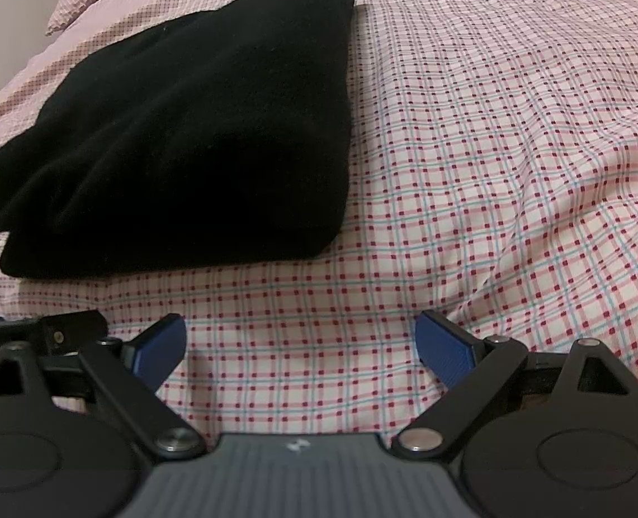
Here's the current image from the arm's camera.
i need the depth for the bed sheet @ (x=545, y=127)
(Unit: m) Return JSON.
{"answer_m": 0.16}
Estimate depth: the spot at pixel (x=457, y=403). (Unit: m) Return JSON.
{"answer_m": 0.07}
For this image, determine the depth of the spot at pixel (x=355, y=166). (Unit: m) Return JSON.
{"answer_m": 0.17}
